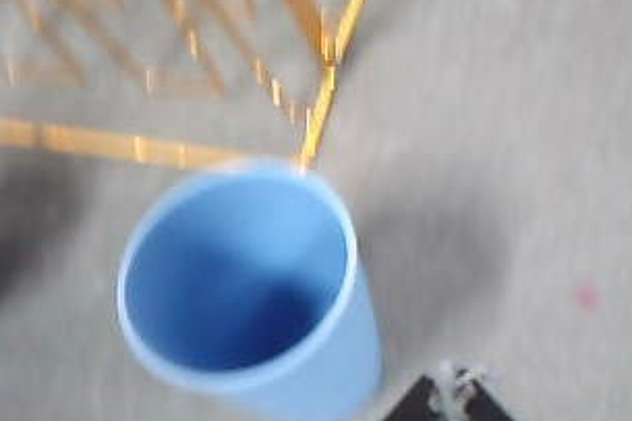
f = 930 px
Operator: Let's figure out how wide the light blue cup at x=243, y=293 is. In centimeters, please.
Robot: 8.2 cm
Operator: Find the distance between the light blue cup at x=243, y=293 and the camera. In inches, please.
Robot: 15.4 in
